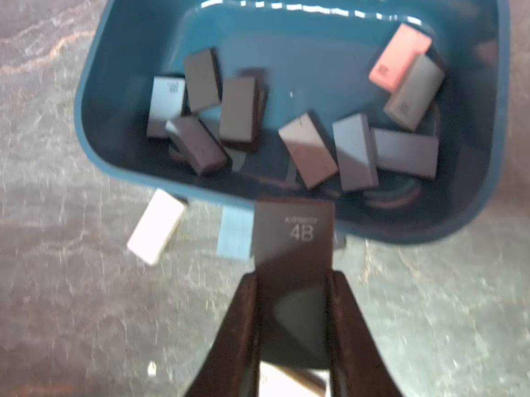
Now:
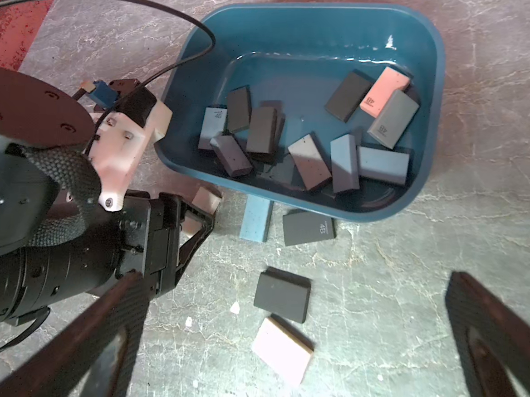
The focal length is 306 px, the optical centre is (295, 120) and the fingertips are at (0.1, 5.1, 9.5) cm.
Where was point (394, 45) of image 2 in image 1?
out of view
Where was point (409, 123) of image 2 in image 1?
[435, 98]
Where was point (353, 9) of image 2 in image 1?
out of view
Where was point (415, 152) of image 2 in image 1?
[446, 135]
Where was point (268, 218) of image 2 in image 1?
[255, 226]
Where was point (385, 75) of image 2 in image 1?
[400, 35]
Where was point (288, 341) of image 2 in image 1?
[296, 387]
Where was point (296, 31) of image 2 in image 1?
out of view
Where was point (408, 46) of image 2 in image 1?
out of view
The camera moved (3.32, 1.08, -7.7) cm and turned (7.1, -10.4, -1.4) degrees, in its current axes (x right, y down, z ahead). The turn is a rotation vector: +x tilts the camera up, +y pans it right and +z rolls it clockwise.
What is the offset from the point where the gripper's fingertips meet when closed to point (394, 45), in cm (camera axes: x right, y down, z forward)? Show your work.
Match in image 1: out of view, so can't triangulate
Depth ≈ 28.0 cm
Right of the camera ≈ 9.1 cm
Down from the camera ≈ -6.4 cm
Offset = (right, down, depth) - fingertips = (9.1, -6.4, 28.0) - (0.1, 5.1, 9.5) = (9.0, -11.5, 18.5) cm
Between the fingers? no
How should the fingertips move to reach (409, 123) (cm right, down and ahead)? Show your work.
Match in image 1: (435, 98)
Lens distortion: small
Without the rotation = (435, 98) rotated by (-7.1, 10.4, 1.4) degrees = (509, 140)
Shift in x = 509 - 409 = 100 px
Pixels from centre = 509 - 295 = 214 px
Depth = (focal length × move right - pixels from centre × move ahead) / shift = (306 × 3.32 - 214 × (-7.7)) / 100 = (1015.92 - (-1647.8)) / 100 = 2663.72 / 100 = 26.6 cm
Right of the camera = (x - centre x) × depth / focal length = (409 - 295) × 26.6 / 306 = 9.9 cm
Down from the camera = (y - centre y) × depth / focal length = (123 - 120) × 26.6 / 306 = 0.3 cm
Offset = (right, down, depth) - fingertips = (9.9, 0.3, 26.6) - (0.1, 5.1, 9.5) = (9.8, -4.8, 17.1) cm
Between the fingers? no
